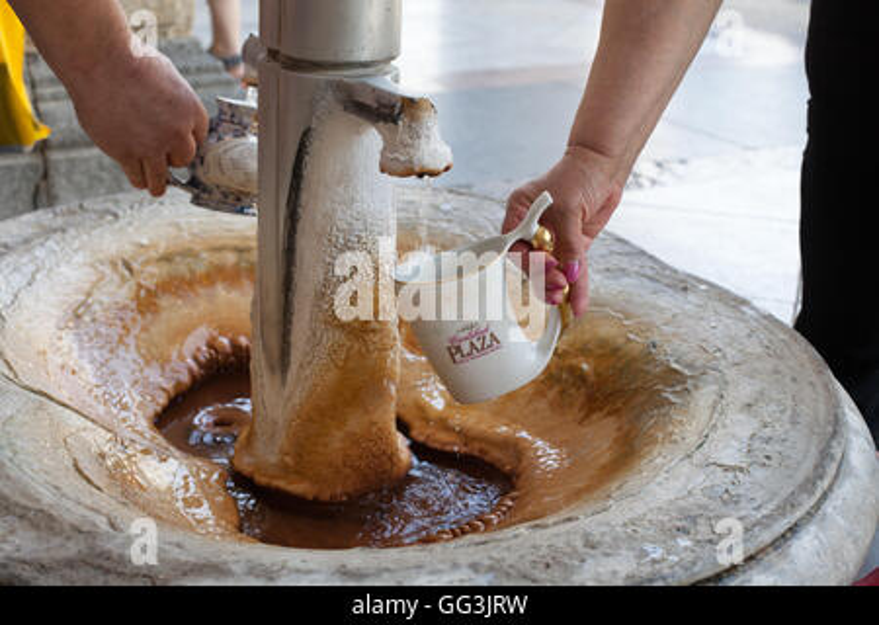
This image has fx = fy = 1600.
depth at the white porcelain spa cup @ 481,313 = 1055 millimeters
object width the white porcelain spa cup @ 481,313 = 103 millimeters
